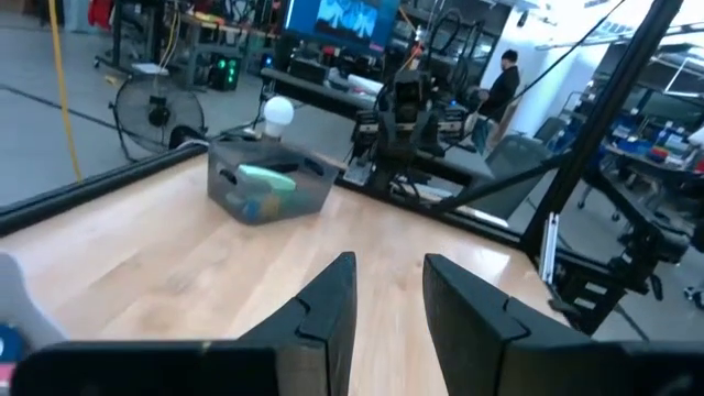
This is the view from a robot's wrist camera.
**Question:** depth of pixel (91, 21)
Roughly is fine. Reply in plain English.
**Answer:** The camera is 4.4 m from pixel (91, 21).

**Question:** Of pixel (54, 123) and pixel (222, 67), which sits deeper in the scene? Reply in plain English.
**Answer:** Looks like pixel (222, 67).

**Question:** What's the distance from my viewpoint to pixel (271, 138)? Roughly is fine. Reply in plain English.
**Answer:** I'd estimate 0.7 m.

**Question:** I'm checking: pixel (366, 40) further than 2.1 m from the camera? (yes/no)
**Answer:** No.

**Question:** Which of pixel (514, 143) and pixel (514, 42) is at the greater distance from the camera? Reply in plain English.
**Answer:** Looks like pixel (514, 42).

